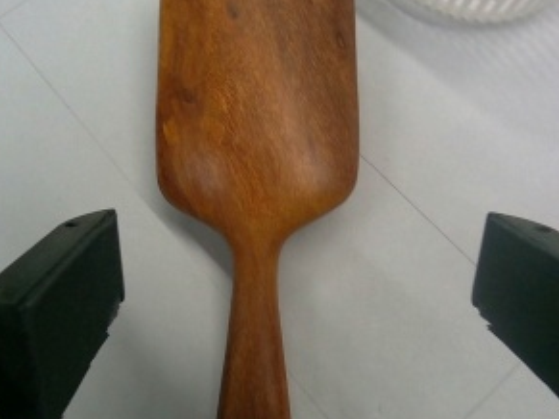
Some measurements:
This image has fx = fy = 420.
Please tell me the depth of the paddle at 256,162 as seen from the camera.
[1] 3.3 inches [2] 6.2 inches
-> 2
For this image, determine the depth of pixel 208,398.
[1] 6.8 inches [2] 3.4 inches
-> 1
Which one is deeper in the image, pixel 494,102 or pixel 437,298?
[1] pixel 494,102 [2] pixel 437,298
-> 1
